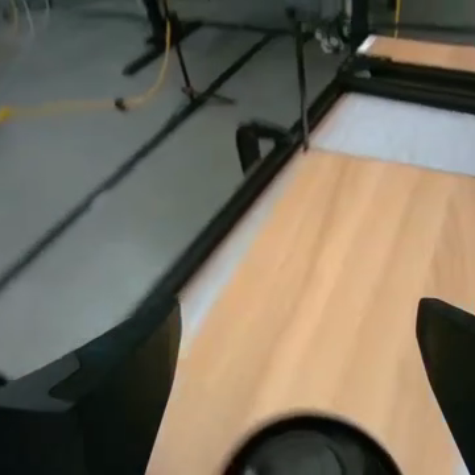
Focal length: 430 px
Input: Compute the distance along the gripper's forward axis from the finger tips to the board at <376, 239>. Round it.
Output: 25 centimetres
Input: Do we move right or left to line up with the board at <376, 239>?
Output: Right
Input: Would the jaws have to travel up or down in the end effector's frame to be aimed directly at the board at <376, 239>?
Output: Down
